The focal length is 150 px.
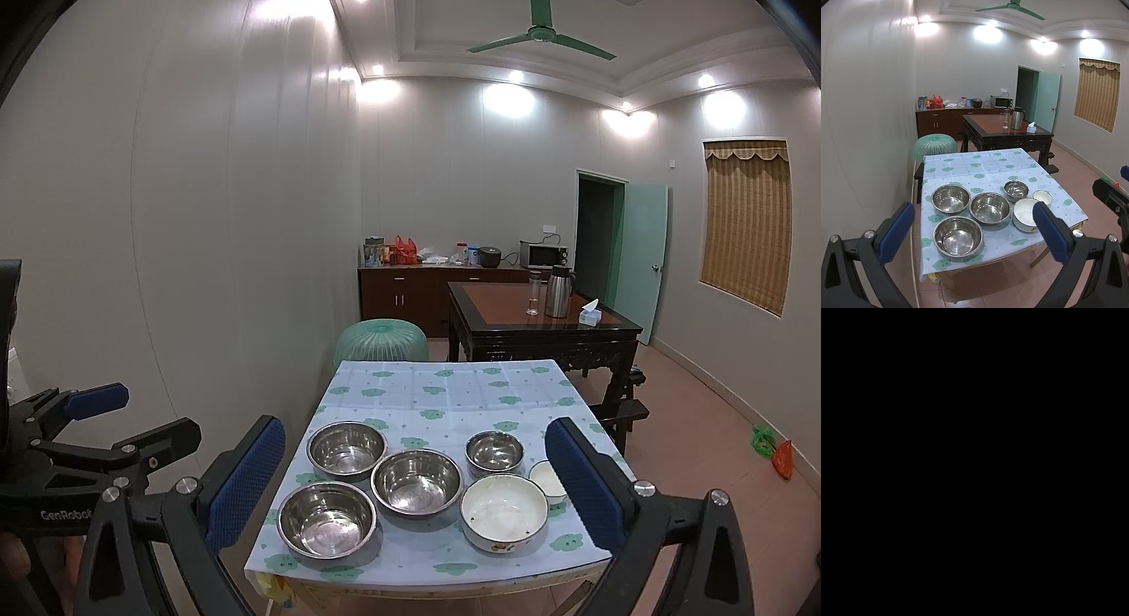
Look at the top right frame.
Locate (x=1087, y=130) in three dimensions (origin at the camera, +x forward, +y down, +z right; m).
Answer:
(2.549, -0.580, 2.576)

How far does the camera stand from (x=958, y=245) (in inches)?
17.95

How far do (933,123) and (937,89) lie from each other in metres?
0.855

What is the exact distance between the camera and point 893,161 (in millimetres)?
1003

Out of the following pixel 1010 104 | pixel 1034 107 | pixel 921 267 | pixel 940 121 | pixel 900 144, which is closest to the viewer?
pixel 921 267

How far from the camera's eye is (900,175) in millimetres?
1175

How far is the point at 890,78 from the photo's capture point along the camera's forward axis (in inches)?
36.79

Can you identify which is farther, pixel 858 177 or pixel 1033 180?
pixel 1033 180

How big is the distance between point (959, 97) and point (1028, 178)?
9.638ft

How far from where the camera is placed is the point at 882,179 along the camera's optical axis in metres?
0.730

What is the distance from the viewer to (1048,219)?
82mm

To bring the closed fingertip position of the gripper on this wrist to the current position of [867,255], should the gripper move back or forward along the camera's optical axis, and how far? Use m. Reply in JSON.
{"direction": "back", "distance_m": 0.083}

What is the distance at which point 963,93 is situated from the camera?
10.670ft

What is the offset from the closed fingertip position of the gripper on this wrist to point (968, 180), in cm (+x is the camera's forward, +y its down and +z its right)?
(68.1, 11.0, -3.2)

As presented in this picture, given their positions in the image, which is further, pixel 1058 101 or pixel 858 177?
pixel 1058 101

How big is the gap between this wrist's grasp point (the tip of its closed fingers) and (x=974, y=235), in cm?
44.1

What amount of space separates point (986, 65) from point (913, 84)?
1845 millimetres

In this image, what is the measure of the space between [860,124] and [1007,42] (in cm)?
398.5

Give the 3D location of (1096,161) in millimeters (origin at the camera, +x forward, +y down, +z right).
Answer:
(2398, 129, 2697)

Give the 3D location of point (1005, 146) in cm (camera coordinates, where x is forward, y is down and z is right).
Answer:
(147.9, -8.1, 31.7)

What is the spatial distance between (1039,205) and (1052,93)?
4.171m

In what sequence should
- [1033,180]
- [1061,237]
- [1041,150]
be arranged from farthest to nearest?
[1041,150], [1033,180], [1061,237]

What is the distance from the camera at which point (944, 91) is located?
3.103 meters

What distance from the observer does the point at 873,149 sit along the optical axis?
651 millimetres

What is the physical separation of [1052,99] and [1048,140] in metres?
2.467

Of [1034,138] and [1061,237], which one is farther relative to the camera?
[1034,138]

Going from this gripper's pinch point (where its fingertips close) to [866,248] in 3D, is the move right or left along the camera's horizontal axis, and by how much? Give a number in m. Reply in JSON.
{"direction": "left", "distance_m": 0.057}
